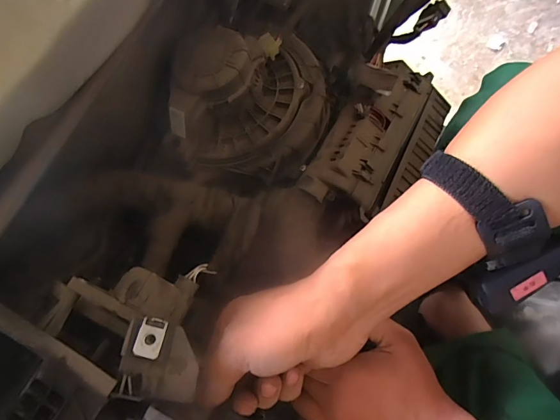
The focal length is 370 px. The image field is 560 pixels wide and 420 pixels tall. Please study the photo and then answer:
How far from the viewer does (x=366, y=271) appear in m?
0.23

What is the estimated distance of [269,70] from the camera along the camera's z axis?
16.34 inches

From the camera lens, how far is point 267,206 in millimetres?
331

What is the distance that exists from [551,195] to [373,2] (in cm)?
46.0

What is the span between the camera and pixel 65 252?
37.8 cm

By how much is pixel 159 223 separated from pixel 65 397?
0.18m

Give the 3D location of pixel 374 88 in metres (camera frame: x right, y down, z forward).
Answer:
(0.093, -0.120, 0.368)

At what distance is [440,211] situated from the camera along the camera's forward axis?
0.742 feet

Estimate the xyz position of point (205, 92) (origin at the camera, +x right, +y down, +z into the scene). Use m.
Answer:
(-0.071, -0.112, 0.355)

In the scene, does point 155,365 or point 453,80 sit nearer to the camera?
point 155,365

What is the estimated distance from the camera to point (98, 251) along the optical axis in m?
0.39

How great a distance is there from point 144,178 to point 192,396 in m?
0.22

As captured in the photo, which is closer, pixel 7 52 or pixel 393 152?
pixel 7 52

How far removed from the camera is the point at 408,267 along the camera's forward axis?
23.2 cm

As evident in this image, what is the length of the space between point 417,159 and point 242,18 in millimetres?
275

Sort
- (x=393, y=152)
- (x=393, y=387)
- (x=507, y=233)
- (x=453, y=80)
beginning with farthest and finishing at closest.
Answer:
(x=453, y=80) → (x=393, y=152) → (x=393, y=387) → (x=507, y=233)

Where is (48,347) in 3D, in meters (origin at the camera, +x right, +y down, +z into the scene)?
(-0.136, 0.081, 0.221)

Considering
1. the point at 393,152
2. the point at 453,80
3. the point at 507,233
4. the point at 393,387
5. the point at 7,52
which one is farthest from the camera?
the point at 453,80

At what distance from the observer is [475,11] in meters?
1.71

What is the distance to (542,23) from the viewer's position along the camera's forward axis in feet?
5.59

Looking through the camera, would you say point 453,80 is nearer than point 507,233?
No

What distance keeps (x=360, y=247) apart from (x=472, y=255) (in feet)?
0.23

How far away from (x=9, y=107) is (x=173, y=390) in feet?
0.59
